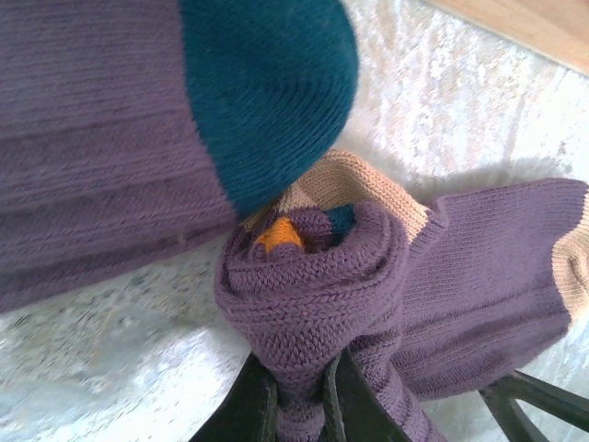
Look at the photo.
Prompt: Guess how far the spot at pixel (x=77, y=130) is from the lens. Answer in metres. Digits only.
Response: 0.070

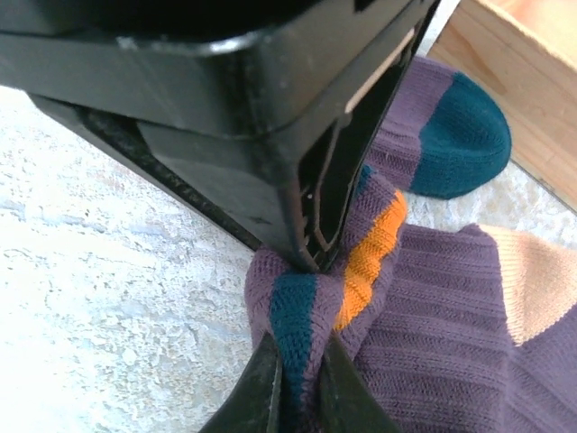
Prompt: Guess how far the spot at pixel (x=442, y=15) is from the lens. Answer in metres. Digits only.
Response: 0.242

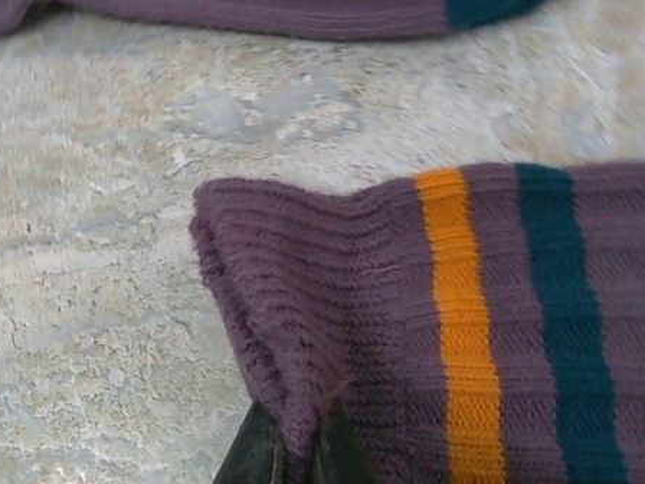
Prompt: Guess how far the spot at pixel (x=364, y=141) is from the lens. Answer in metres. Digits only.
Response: 0.140

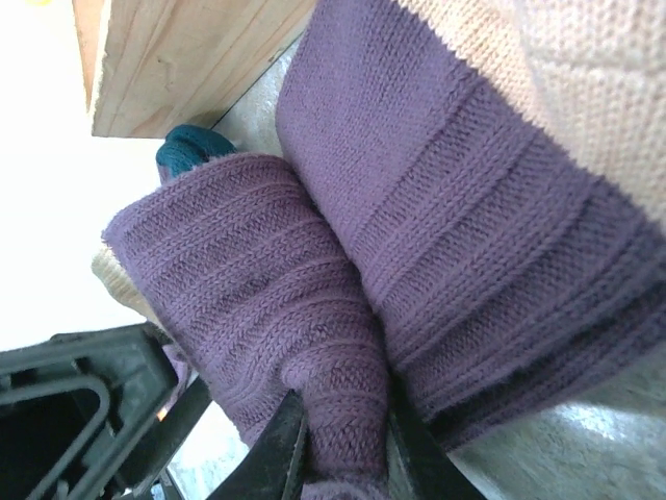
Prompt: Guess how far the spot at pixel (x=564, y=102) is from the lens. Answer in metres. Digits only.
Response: 0.055

